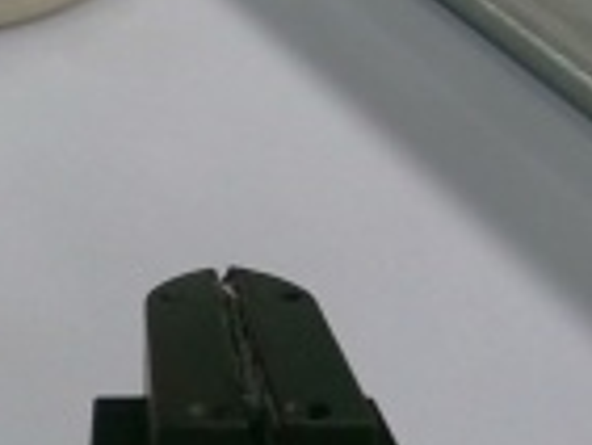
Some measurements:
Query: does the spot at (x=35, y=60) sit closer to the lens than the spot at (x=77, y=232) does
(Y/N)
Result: N.
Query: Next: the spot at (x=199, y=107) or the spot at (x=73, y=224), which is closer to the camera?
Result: The spot at (x=73, y=224).
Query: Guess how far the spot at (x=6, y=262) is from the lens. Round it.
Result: Around 7 in.
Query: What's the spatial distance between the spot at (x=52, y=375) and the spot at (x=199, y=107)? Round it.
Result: Around 3 in.
